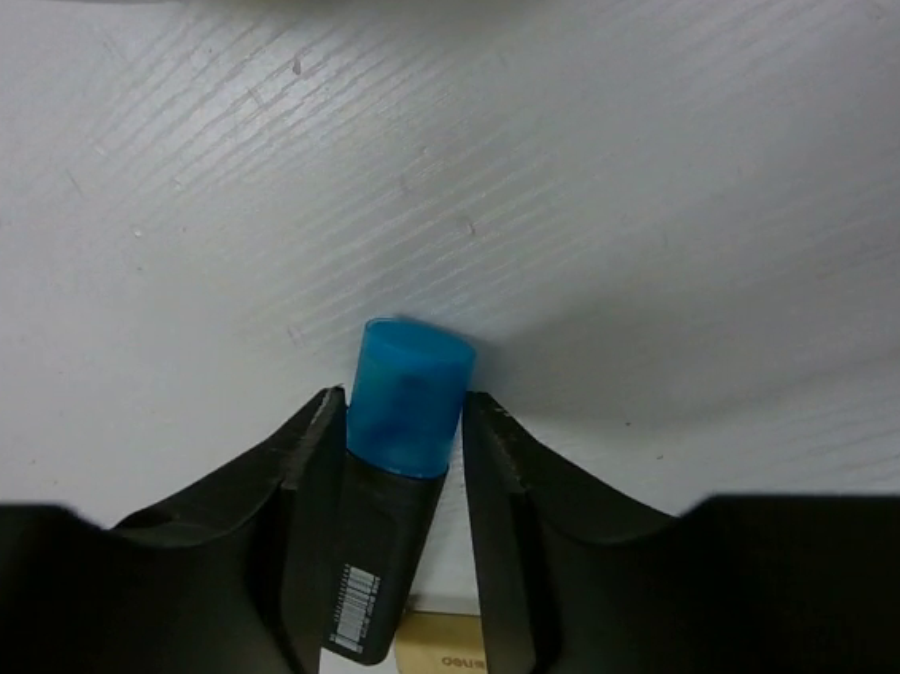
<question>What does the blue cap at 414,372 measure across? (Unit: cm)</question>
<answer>Width-wise, the blue cap at 414,372 comes in at 2.5 centimeters.</answer>
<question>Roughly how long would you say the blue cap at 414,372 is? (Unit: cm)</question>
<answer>The actual length of the blue cap at 414,372 is close to 3.5 centimeters.</answer>
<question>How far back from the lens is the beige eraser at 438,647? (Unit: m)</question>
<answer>From the lens, the beige eraser at 438,647 is about 0.170 meters away.</answer>
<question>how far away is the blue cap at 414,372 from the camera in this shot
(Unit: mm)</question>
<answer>Measured from the camera, the blue cap at 414,372 is 138 millimeters away.</answer>
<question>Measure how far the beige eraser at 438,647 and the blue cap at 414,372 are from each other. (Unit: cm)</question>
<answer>Going straight from the beige eraser at 438,647 to the blue cap at 414,372 covers 8.4 centimeters.</answer>
